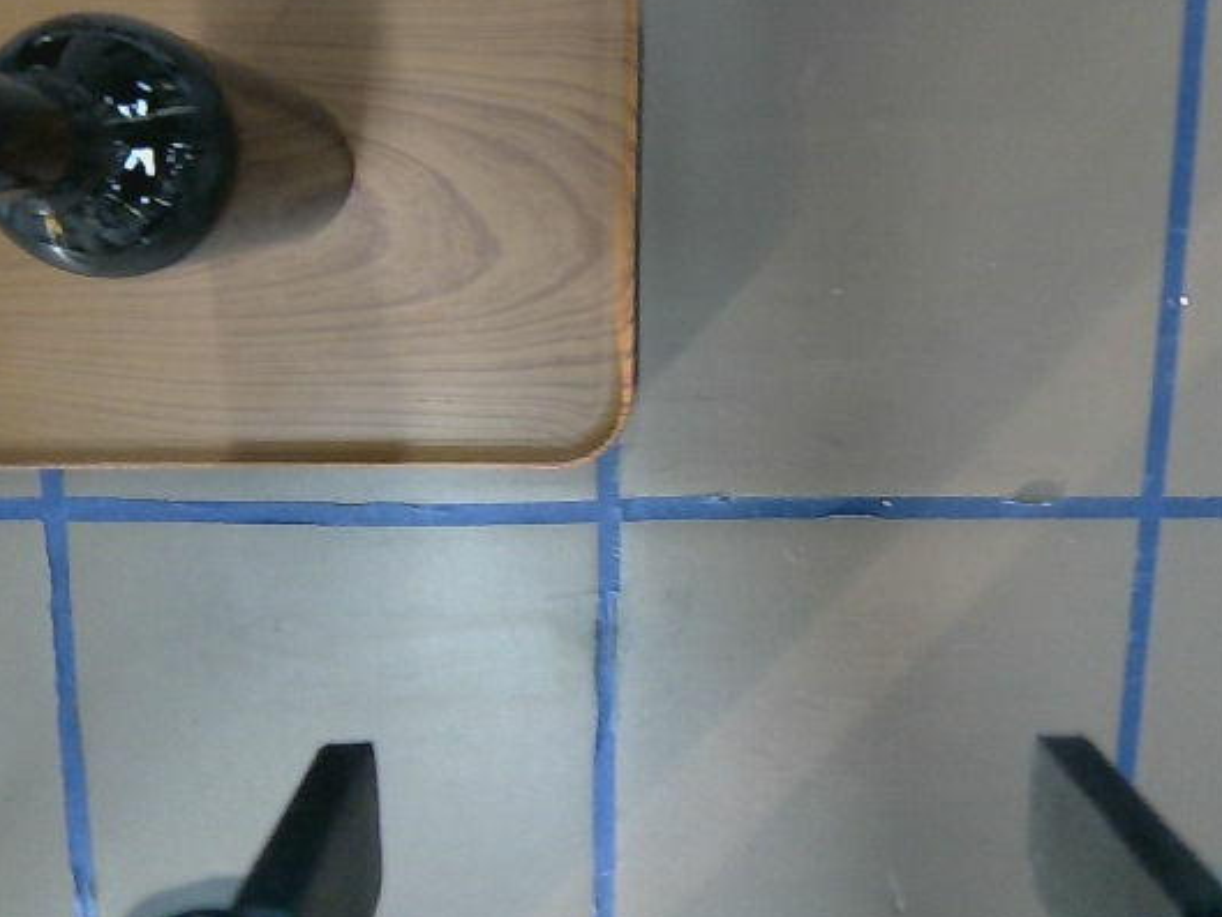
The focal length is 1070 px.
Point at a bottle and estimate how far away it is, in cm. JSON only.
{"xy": [123, 151], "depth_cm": 27.4}
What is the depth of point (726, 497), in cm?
47.2
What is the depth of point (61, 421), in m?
0.460
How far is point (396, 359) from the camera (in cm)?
45.6
